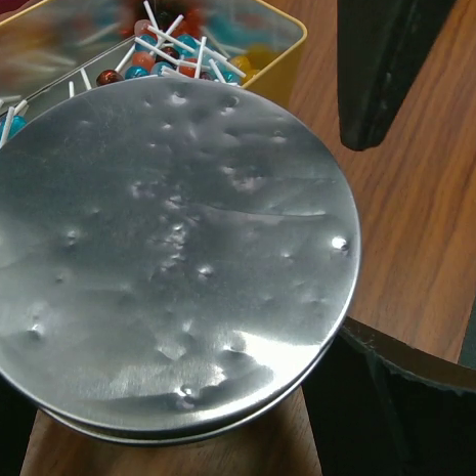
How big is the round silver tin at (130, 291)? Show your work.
Actual size: about 8.1 cm
Edge pixels: (38, 405), (280, 107)
Apparent size = sqrt((280 - 38)^2 + (405 - 107)^2) = 384 px
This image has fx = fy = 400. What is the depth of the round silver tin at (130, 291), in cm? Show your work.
Depth = focal length * actual size / apparent size = 400 * 8.1 / 384 = 8.4 cm
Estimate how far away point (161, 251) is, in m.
0.08
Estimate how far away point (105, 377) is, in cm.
6.8
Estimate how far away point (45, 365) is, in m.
0.07
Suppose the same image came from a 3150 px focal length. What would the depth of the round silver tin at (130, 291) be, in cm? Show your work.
Depth = focal length * actual size / apparent size = 3150 * 8.1 / 384 = 66.4 cm
